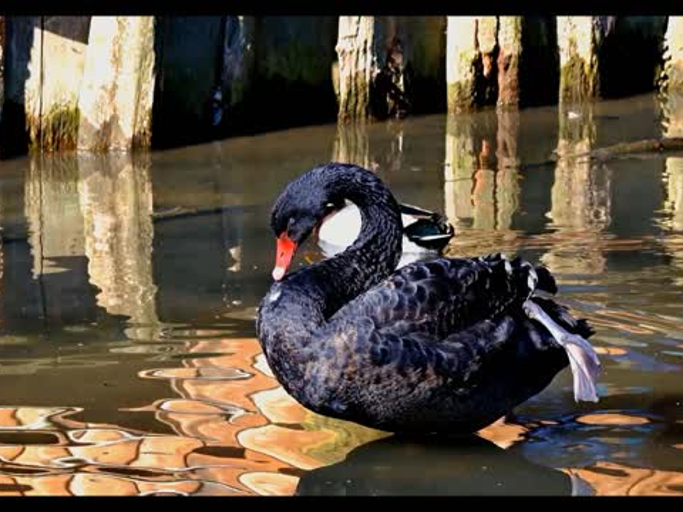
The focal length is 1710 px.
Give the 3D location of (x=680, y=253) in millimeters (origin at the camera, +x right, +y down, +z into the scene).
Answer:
(1965, -12, 9889)

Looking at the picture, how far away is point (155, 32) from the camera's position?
13.7 m

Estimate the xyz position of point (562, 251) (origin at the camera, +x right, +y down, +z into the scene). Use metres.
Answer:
(1.30, -0.03, 10.03)

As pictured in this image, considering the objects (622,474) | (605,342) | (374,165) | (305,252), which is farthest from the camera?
(374,165)

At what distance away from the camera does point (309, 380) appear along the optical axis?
6302 mm

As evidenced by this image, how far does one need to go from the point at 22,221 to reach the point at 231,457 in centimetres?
529

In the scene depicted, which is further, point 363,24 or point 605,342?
point 363,24

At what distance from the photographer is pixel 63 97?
45.8ft

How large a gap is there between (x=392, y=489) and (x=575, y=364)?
87cm

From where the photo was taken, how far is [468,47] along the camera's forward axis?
15.4m

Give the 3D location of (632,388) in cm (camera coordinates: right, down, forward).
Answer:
(126, 58, 739)

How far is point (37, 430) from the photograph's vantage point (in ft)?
22.4

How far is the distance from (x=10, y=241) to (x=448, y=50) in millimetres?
5949

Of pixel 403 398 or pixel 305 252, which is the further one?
pixel 305 252

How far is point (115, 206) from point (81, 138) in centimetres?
229

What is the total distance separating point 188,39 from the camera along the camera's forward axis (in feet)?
47.5

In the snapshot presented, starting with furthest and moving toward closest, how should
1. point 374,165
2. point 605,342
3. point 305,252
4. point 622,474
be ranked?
point 374,165 > point 305,252 > point 605,342 > point 622,474

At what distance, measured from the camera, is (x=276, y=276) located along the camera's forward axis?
6674 mm

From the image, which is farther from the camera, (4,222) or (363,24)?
(363,24)

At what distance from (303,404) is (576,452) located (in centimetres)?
107

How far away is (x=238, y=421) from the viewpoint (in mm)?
6953

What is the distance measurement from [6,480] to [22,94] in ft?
26.6

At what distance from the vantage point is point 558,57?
16544mm
